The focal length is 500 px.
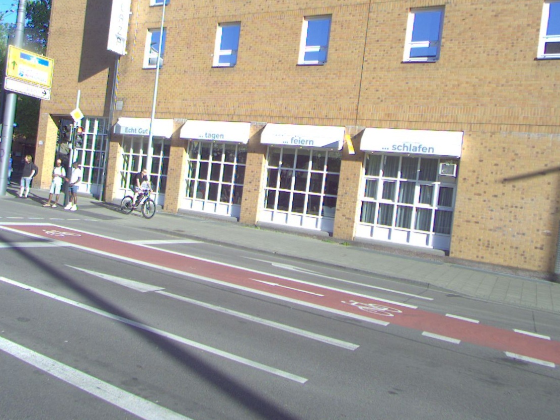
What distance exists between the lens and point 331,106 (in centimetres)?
1792

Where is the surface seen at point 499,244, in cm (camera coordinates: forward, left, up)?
(1558, -652, -98)

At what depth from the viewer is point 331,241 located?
17798mm

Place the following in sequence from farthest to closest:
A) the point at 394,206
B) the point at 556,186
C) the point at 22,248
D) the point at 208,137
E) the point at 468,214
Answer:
1. the point at 208,137
2. the point at 394,206
3. the point at 468,214
4. the point at 556,186
5. the point at 22,248

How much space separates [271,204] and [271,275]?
11559 mm

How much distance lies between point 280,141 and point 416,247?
595 cm

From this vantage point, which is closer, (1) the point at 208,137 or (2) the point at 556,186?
(2) the point at 556,186

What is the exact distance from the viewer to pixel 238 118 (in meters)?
19.7

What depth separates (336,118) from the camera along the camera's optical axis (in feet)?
58.6

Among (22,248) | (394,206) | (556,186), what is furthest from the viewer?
(394,206)

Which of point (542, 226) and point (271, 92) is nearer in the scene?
point (542, 226)

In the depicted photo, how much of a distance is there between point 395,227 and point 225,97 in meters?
8.31

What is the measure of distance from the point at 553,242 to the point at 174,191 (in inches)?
544

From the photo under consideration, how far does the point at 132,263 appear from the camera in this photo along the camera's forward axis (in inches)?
352

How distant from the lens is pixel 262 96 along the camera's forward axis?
19.2 m

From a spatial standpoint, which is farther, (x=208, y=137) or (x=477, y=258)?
(x=208, y=137)

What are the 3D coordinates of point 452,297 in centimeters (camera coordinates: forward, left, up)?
(1104, -364, -178)

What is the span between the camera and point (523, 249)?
1528cm

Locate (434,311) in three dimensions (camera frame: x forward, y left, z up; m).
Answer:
(8.90, -2.64, -1.68)

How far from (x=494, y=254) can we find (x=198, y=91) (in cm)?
1253

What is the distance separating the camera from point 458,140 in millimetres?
15894

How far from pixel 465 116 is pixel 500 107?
3.23 ft

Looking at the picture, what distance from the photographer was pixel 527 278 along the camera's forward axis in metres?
15.1
